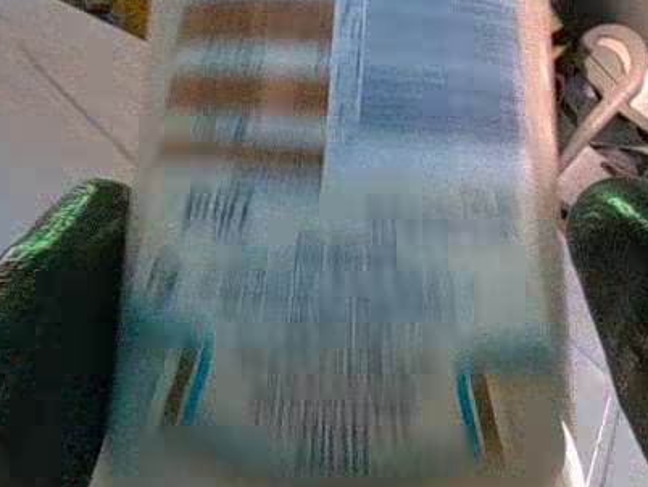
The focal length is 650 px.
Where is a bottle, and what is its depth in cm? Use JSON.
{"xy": [339, 387], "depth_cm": 6.8}
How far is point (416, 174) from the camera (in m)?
0.073
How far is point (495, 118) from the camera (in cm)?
8.1
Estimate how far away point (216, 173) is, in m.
0.073
